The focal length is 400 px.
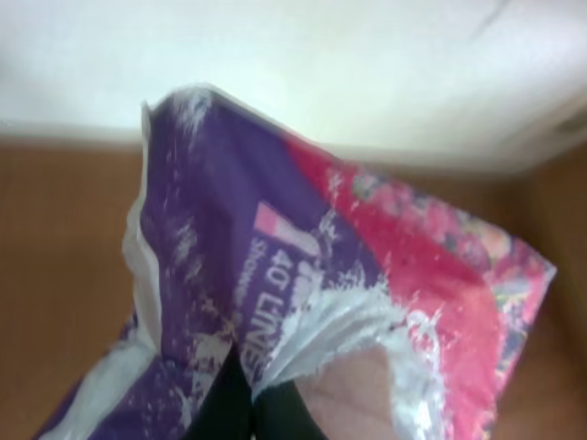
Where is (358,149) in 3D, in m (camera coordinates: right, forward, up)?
(0.119, 0.749, 0.130)

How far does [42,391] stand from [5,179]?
25.6 centimetres

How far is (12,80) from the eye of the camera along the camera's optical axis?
1.322ft

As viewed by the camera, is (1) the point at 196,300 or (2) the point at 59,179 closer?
(1) the point at 196,300

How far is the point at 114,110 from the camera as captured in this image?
1.605 ft

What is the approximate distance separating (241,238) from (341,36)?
43.5 centimetres

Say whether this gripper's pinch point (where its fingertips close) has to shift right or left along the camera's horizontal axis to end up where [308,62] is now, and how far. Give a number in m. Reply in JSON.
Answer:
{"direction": "right", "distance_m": 0.027}

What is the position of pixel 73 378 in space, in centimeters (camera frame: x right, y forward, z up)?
(-24.6, 42.1, -17.8)

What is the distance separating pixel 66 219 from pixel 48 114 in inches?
5.26

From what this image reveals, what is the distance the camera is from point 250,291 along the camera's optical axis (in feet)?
0.27

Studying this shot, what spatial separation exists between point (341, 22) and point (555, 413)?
2.688 ft

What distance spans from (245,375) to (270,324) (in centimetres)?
1.1

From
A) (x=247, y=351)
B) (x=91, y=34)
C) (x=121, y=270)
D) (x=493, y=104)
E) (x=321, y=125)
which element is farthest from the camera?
(x=493, y=104)

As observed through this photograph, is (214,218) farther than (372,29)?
No

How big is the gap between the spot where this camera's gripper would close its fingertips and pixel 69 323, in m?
0.43

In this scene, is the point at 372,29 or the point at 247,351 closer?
the point at 247,351

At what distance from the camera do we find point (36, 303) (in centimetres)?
42.6

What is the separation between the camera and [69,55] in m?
0.39

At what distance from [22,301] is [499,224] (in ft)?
3.02

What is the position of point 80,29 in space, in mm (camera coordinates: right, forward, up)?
(-206, 365, 184)

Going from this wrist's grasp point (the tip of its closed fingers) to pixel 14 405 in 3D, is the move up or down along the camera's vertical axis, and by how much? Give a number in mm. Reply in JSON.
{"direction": "down", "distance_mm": 160}

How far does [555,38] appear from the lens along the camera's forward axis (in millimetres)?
546

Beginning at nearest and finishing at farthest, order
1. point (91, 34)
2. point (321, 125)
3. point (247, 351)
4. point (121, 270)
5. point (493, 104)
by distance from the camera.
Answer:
point (247, 351), point (91, 34), point (121, 270), point (321, 125), point (493, 104)

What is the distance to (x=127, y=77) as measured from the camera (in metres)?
0.44

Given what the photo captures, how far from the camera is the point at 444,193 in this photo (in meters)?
0.87

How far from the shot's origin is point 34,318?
421 mm

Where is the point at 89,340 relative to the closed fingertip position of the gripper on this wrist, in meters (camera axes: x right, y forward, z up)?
(-0.228, 0.346, -0.107)
